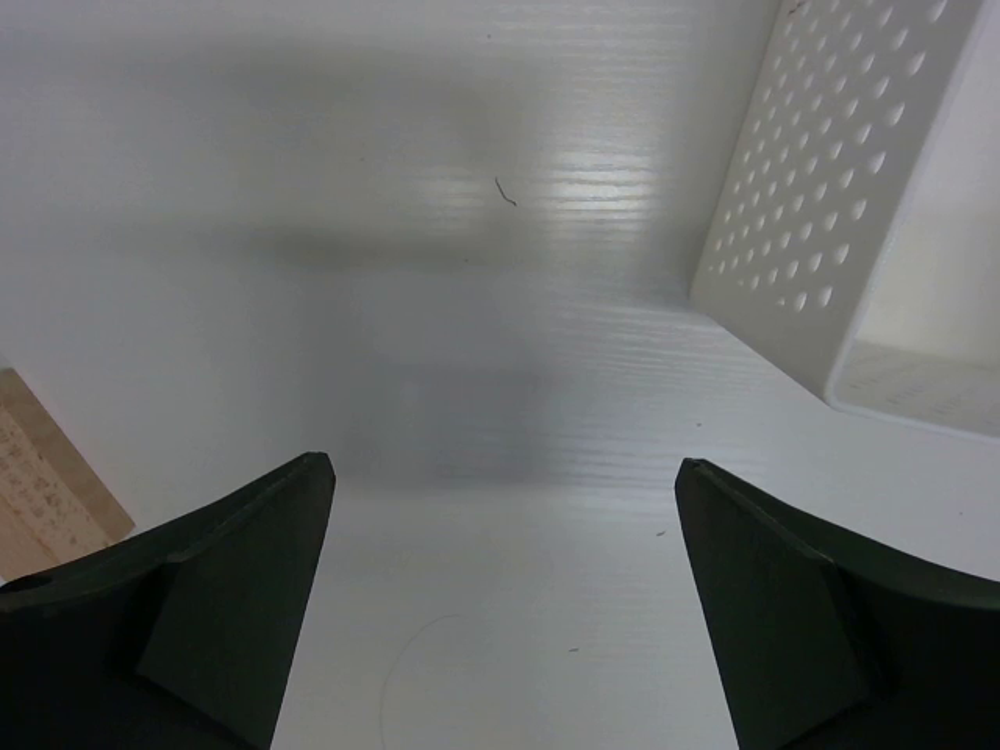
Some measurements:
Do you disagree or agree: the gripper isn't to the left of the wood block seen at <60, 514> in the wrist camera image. agree
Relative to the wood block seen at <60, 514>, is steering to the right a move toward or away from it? away from
